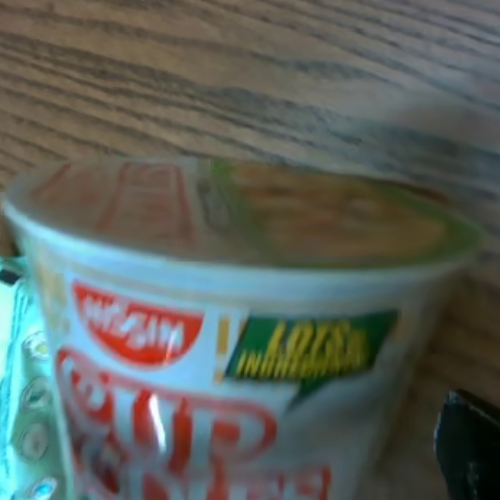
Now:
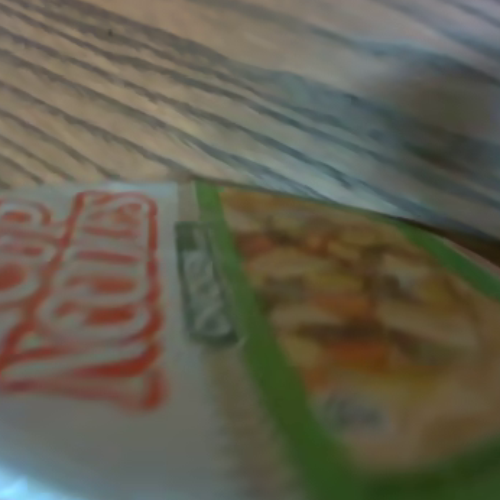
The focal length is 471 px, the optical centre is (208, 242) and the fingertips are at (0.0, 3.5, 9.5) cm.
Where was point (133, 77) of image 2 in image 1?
[124, 103]
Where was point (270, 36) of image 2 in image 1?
[223, 63]
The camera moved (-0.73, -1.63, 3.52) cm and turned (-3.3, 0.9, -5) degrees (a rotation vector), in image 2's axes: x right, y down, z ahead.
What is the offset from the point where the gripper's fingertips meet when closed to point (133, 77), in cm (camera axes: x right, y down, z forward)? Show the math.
Match in image 1: (124, 103)
Lens distortion: small
With the camera's turn undone = (124, 103) rotated by (3.3, -0.9, 5) degrees = (129, 65)
Parallax in y = 65 − 77 = -12 px
Pixels from centre = 65 − 242 = -177 px
Depth = (focal length × move down − pixels from centre × move ahead) ÷ parallax = (471 × (-1.63) − (-177) × 3.52) ÷ (-12) = (-767.73 − (-623.04)) ÷ (-12) = -144.69 ÷ (-12) = 12.1 cm
Right of the camera = (x − centre x) × depth ÷ focal length = (133 − 208) × 12.1 ÷ 471 = -1.9 cm
Down from the camera = (y − centre y) × depth ÷ focal length = (77 − 242) × 12.1 ÷ 471 = -4.2 cm
From the fingertips = (right, down, depth) − fingertips = (-1.9, -4.2, 12.1) − (0.0, 3.5, 9.5) = (-1.9, -7.7, 2.6) cm
Would the fingertips close on that exact spot? no
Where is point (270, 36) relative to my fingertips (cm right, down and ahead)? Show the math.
Match in image 1: (223, 63)
Lens distortion: small
With the camera's turn undone = (223, 63) rotated by (3.3, -0.9, 5) degrees = (233, 33)
Parallax in x = 233 − 270 = -37 px
Pixels from centre = 233 − 208 = 25 px
Depth = (focal length × move right − pixels from centre × move ahead) ÷ parallax = (471 × (-0.73) − 25 × 3.52) ÷ (-37) = (-343.83 − 88) ÷ (-37) = -431.83 ÷ (-37) = 11.7 cm
Right of the camera = (x − centre x) × depth ÷ focal length = (270 − 208) × 11.7 ÷ 471 = 1.5 cm
Down from the camera = (y − centre y) × depth ÷ focal length = (36 − 242) × 11.7 ÷ 471 = -5.1 cm
From the fingertips = (right, down, depth) − fingertips = (1.5, -5.1, 11.7) − (0.0, 3.5, 9.5) = (1.5, -8.6, 2.2) cm
Would the fingertips close on that exact spot? no
